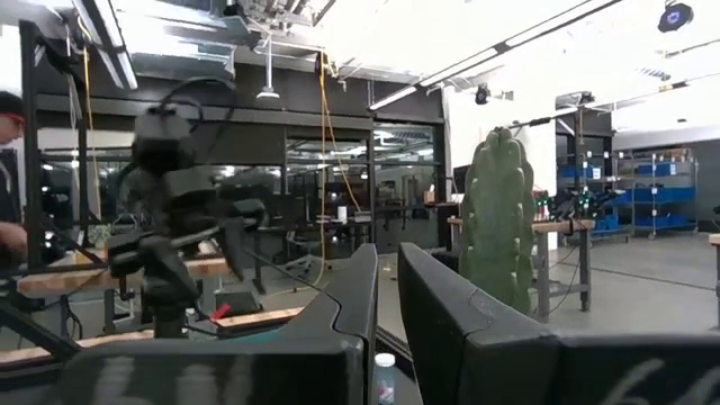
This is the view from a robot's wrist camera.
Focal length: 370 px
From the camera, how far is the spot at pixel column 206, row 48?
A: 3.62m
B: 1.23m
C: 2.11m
A
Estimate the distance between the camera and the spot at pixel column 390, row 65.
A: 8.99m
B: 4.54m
B
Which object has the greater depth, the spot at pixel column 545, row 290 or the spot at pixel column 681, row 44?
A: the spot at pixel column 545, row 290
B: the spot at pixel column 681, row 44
B
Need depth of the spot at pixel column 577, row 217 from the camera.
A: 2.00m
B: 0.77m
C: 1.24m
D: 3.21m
D
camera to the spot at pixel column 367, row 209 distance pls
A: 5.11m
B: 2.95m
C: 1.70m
A
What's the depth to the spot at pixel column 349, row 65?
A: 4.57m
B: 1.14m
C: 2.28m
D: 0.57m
A
